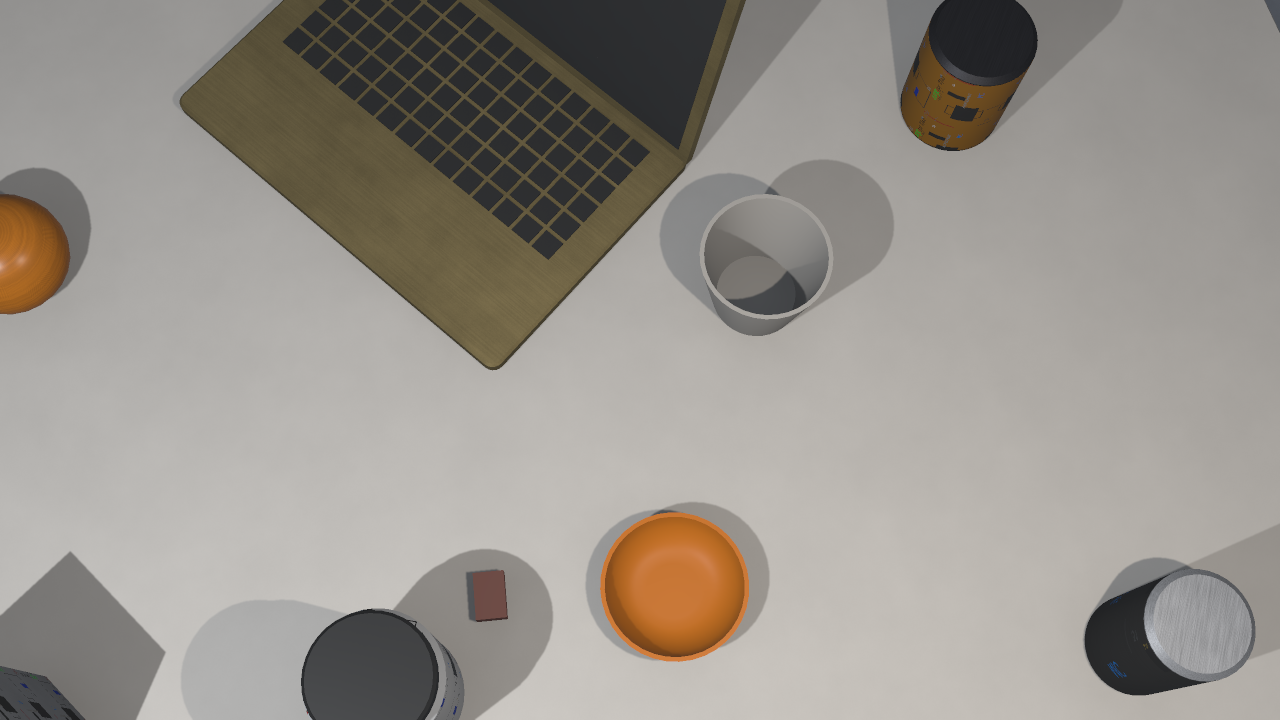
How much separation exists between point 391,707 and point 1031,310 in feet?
1.734

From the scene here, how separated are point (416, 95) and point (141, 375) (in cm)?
28.0

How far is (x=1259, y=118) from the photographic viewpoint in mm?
1093

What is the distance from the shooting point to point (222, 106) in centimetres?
106.6

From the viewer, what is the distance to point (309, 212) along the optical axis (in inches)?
41.06

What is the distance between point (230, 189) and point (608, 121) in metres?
0.279

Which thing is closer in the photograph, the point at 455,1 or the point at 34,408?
the point at 34,408

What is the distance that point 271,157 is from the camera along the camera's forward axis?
1.055 metres

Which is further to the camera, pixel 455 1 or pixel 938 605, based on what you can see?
pixel 455 1

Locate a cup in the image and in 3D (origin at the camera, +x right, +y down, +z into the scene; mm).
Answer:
(764, 262), at (89, -70, 1047)

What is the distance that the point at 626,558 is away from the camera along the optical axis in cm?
97.5

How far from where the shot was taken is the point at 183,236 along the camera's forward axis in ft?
3.440

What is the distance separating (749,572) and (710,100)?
12.69 inches

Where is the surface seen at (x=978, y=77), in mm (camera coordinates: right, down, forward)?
(226, -189, 976)

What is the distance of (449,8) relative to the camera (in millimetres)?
1093

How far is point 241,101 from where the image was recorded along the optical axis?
1.067 meters

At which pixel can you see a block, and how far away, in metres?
[490,596], 0.966 metres

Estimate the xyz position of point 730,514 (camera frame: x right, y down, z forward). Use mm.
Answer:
(62, 105, 997)
